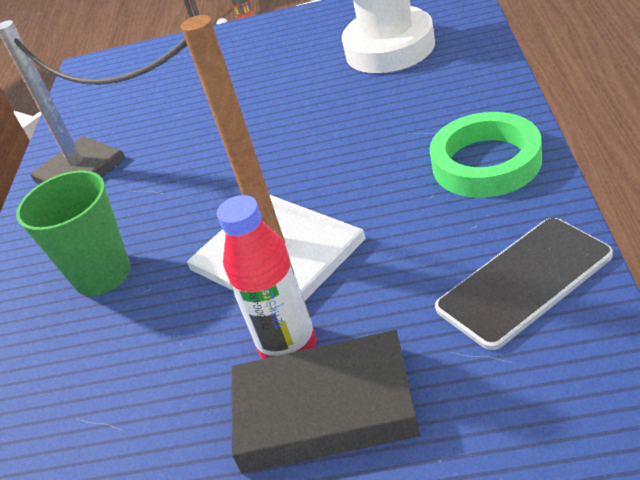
Along the camera's viewing axis, the phone at 523,282 is 655 mm out.
The Euclidean distance from the phone at 523,282 to the box at 321,402 measures 197 mm.
The range from the camera to the spot at pixel 601,396 is 570 mm.
The estimated depth of the box at 321,402 from the camera is 589 mm.
The depth of the spot at pixel 569,278 is 648 mm.
Taking depth into account, the bottle at 263,280 and the spot at pixel 601,396 are 256 mm apart.
